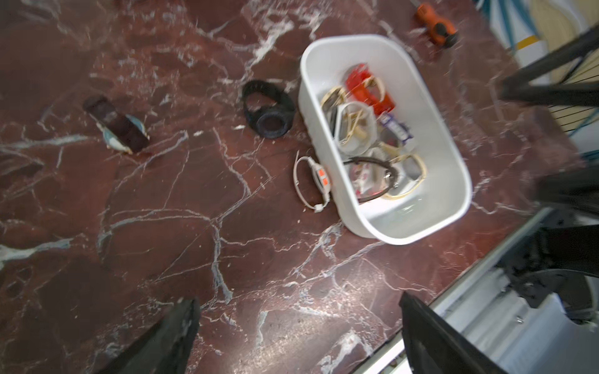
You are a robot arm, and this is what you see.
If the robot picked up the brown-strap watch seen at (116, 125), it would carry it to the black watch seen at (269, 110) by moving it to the right in the frame.
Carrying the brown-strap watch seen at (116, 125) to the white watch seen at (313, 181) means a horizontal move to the right in the frame.
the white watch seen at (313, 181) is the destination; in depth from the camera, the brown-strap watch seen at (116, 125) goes farther
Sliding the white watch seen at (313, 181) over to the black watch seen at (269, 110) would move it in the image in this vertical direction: up.
